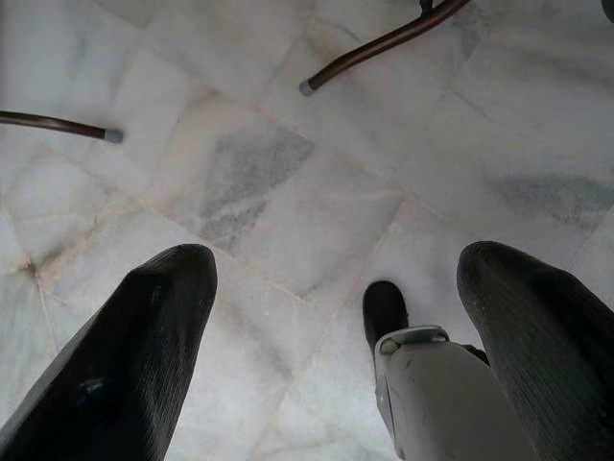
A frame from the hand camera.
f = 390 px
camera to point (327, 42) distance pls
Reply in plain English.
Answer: Point (327, 42) has a depth from the camera of 0.703m.
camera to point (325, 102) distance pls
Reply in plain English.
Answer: Point (325, 102) has a depth from the camera of 0.695m.
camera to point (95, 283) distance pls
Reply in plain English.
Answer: Point (95, 283) has a depth from the camera of 0.732m.
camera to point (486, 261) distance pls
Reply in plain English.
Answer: Point (486, 261) has a depth from the camera of 0.088m.
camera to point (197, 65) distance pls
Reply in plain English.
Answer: Point (197, 65) has a depth from the camera of 0.741m.
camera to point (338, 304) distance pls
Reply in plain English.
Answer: Point (338, 304) has a depth from the camera of 0.662m.
